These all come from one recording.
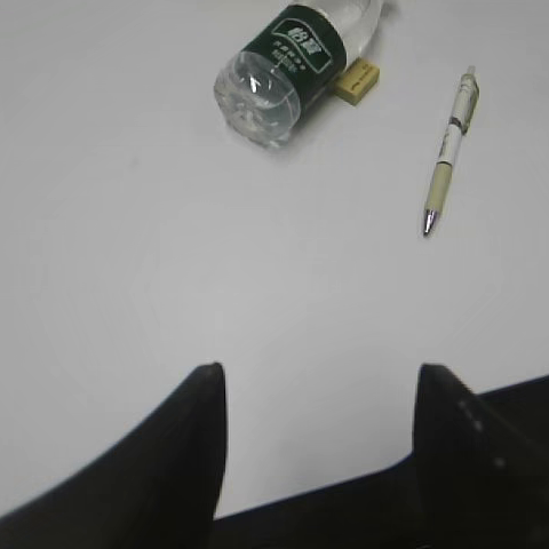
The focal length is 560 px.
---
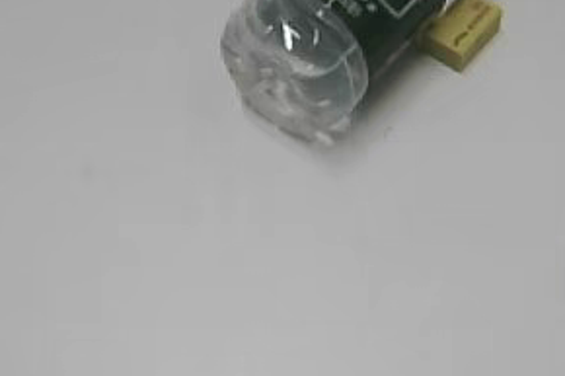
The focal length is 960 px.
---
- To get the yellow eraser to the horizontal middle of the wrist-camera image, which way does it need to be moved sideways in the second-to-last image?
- Left.
